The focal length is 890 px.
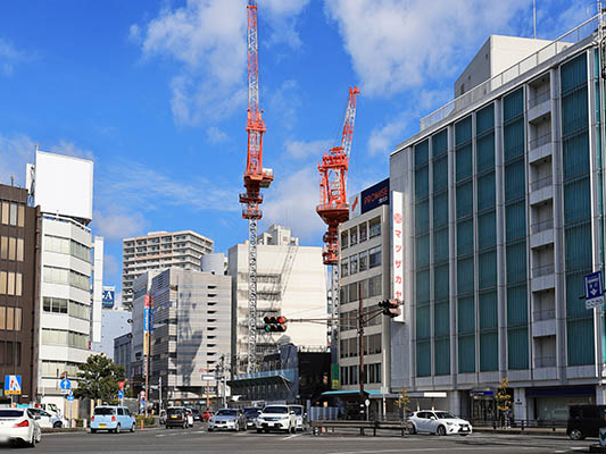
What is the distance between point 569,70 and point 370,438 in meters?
38.2

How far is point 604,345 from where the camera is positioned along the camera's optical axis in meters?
64.3

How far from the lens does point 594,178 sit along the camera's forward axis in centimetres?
6646

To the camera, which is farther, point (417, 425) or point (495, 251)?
point (495, 251)

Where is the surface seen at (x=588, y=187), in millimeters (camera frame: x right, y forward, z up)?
(21567, 67155, 2964)

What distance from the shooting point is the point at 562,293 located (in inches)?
2728

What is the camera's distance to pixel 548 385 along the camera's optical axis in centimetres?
7031

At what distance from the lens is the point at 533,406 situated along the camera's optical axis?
73065 millimetres

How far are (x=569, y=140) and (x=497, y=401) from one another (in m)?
22.8

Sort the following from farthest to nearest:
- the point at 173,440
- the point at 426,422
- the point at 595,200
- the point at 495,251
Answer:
the point at 495,251
the point at 595,200
the point at 426,422
the point at 173,440

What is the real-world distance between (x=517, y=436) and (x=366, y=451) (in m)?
25.0

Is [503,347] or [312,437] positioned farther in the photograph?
[503,347]

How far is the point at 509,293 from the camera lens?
76.3 meters

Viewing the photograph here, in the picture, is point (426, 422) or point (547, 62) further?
point (547, 62)

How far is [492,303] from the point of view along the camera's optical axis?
3089 inches

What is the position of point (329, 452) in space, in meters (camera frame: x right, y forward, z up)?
(0.86, 29.44, -7.45)

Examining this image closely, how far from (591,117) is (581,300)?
13839mm

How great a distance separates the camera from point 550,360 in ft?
231

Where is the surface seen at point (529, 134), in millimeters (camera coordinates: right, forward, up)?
(19017, 74752, 7788)

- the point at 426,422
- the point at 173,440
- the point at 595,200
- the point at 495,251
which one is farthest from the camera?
the point at 495,251

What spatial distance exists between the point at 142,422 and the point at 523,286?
34589mm

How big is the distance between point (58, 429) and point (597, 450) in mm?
43651

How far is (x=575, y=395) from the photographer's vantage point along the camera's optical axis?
222ft
